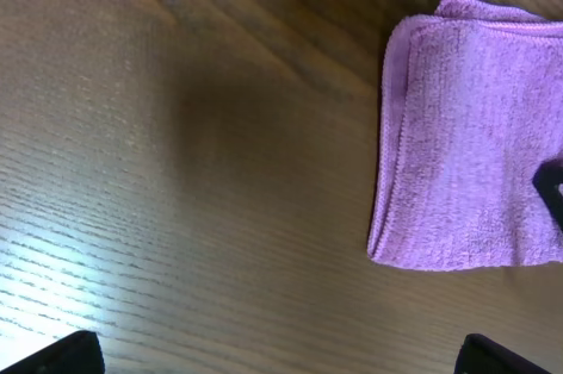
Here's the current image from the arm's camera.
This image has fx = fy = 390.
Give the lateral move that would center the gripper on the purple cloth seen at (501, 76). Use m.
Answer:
right 0.143 meters
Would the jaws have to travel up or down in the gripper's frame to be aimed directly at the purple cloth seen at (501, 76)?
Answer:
up
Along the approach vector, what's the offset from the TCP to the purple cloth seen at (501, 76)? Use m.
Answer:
around 0.185 meters
